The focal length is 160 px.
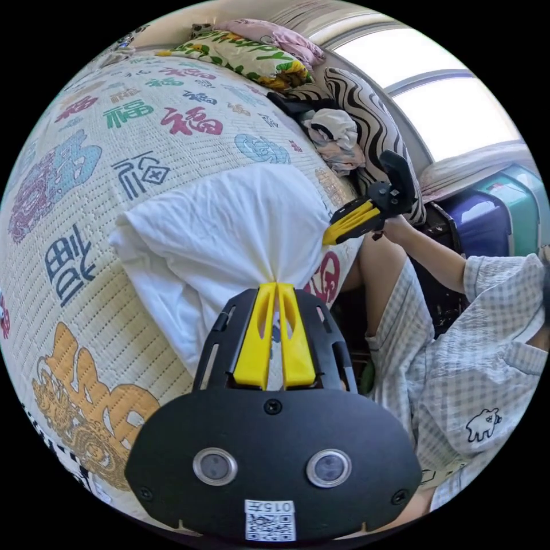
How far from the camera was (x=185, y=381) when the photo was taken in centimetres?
10.6

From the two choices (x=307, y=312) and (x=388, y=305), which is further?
(x=388, y=305)

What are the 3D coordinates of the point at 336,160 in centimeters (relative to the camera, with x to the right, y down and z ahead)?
(19.7, -39.9, 42.1)

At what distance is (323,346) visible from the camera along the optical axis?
0.235ft

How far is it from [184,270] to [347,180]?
621 mm

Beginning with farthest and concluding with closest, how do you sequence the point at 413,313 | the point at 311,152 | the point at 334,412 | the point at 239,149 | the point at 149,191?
the point at 311,152, the point at 413,313, the point at 239,149, the point at 149,191, the point at 334,412

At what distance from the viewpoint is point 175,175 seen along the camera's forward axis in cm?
13.0

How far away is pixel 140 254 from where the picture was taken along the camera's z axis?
0.334 ft

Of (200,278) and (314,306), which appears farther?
(200,278)

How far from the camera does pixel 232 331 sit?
0.079m

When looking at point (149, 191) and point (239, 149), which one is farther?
point (239, 149)

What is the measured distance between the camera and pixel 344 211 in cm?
21.5

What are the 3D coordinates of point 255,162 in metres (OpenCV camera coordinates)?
(-0.031, -0.177, 0.202)

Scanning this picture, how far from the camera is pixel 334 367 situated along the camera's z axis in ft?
0.204

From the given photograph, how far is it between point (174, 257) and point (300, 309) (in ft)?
0.368

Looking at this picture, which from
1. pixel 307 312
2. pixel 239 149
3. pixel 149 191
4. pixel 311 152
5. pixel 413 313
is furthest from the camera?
pixel 311 152

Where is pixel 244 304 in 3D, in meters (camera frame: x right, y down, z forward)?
(-0.020, 0.014, 0.097)

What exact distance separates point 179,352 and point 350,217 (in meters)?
0.253

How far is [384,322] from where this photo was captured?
332 millimetres

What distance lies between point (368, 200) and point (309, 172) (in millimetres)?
178

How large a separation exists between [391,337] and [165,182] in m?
0.491

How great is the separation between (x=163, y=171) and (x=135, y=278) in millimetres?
120

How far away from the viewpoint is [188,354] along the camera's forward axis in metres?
0.109
